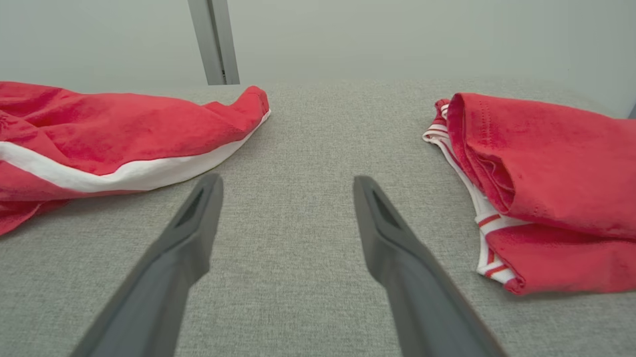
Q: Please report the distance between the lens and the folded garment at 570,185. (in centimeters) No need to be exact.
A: 21
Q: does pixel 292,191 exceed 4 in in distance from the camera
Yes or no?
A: yes
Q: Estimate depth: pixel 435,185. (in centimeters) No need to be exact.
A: 26
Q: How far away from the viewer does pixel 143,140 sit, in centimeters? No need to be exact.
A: 24
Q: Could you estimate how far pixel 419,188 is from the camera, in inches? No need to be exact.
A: 10
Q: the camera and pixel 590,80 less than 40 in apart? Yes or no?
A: yes
